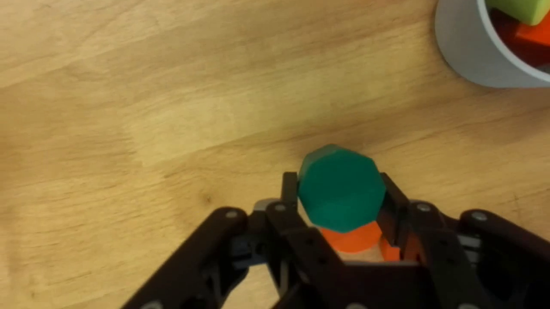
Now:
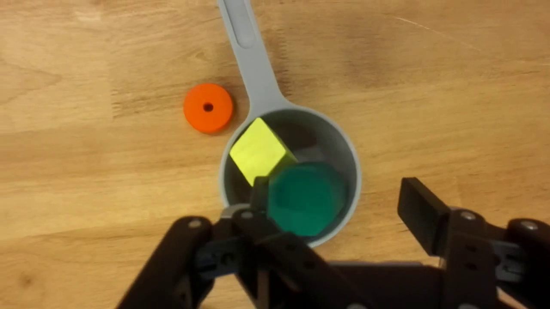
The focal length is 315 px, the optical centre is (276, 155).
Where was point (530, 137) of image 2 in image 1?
out of view
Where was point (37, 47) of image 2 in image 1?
out of view
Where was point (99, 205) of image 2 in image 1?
[270, 103]
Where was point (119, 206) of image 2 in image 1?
[293, 101]
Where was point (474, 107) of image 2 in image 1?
out of view
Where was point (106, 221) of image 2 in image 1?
[281, 120]
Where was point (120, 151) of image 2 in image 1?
[284, 33]
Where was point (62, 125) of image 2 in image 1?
[212, 13]
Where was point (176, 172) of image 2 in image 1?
[355, 47]
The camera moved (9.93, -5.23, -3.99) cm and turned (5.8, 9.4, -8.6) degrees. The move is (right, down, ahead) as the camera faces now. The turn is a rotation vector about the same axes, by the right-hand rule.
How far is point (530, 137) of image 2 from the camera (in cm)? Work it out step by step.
Match in image 1: out of view, so can't triangulate
Depth ≈ 26.6 cm
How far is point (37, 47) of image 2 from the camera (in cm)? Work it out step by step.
Match in image 1: out of view, so can't triangulate
Depth ≈ 23.2 cm
